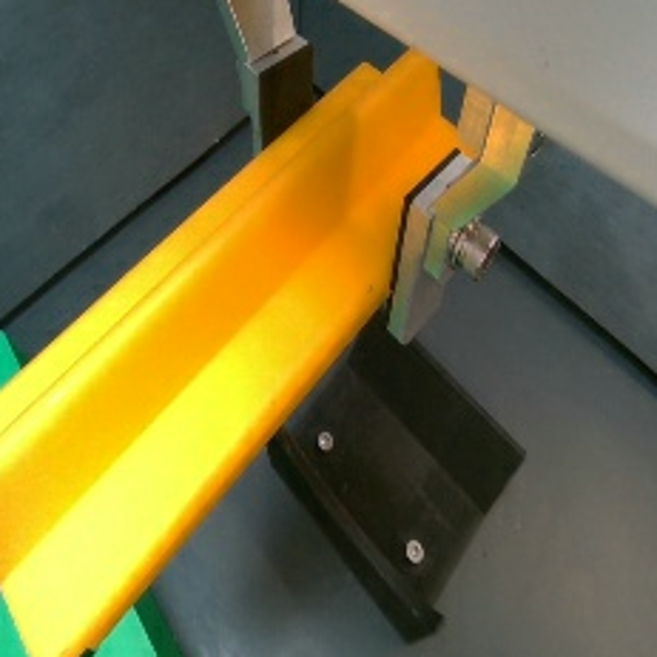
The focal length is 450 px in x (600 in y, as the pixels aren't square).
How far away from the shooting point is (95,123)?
35.5 centimetres

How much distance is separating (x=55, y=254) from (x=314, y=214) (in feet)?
1.036

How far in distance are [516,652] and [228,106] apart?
15.43 inches

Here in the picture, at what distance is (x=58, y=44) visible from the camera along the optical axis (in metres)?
0.336

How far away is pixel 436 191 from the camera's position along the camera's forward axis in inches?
4.01

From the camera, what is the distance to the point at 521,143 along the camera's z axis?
9.0 centimetres

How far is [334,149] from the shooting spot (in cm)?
11.7

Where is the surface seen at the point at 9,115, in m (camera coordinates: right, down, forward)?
(-0.239, -0.120, 0.324)

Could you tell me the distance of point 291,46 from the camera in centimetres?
13.1

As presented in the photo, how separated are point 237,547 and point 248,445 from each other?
0.200 metres

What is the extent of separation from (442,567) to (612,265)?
0.209 m

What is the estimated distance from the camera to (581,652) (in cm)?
25.9

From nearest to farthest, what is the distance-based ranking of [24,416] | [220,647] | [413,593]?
[24,416] → [413,593] → [220,647]

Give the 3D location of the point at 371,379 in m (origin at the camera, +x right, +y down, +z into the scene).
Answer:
(0.030, 0.027, 0.316)

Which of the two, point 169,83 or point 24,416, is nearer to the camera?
point 24,416

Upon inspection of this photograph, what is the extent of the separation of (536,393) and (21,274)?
0.395 m

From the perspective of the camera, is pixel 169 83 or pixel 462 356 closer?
pixel 462 356

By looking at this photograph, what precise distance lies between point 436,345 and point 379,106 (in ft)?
0.759

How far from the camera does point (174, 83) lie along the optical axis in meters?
0.385

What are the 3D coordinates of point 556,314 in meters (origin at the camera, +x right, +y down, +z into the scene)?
(0.177, -0.008, 0.351)

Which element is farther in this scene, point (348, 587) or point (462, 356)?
point (462, 356)

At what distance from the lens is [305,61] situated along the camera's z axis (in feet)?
0.438

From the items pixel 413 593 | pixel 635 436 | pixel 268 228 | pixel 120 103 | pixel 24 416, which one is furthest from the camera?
pixel 120 103
